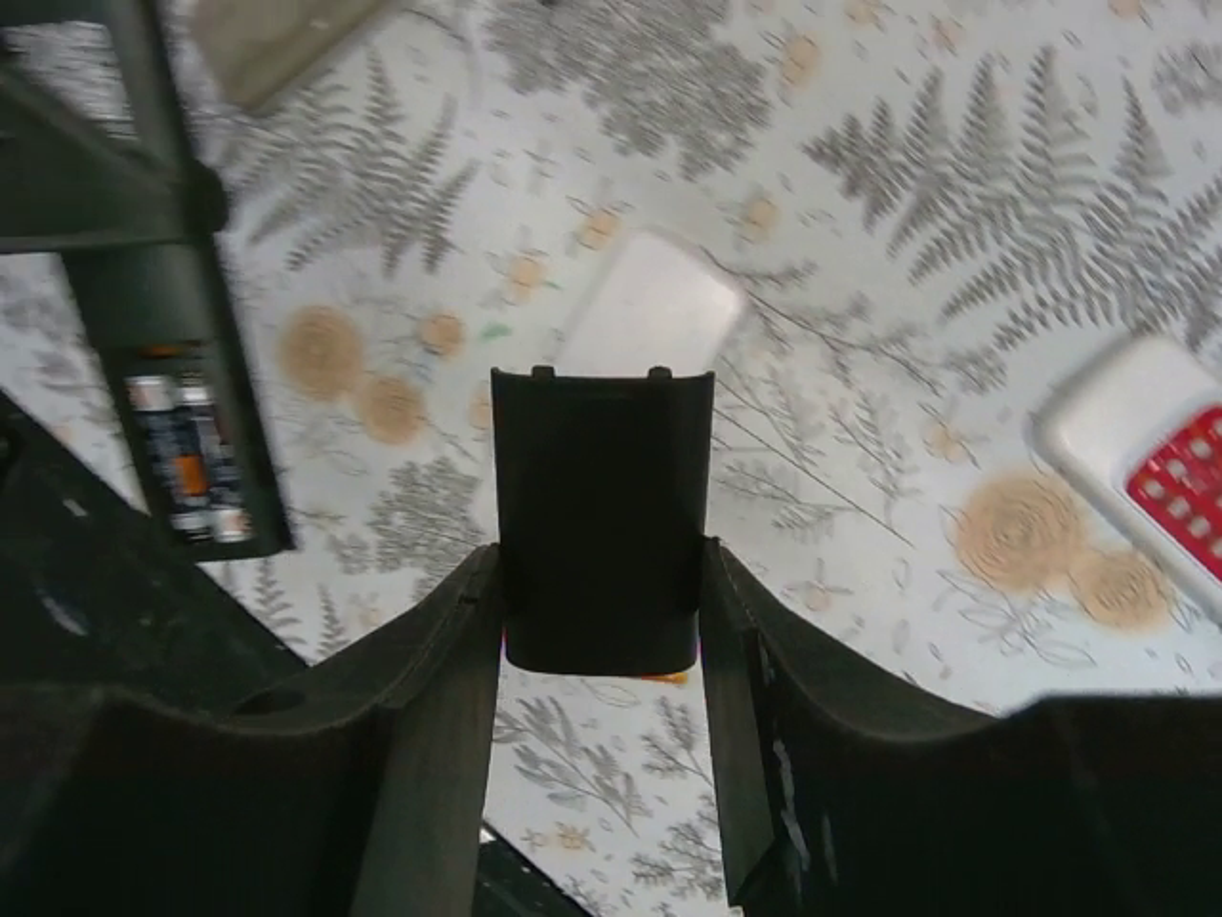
Check the length of the dark battery at (x=172, y=449). No need to be exact.
Answer:
45 millimeters
From where this photo was taken, how far away is the white remote at (x=663, y=306)? No need to be exact.
Answer:
276 millimeters
Please tell me the depth of the dark battery at (x=172, y=449) as seen from the camera. No need to be exact.
Answer:
187 millimeters
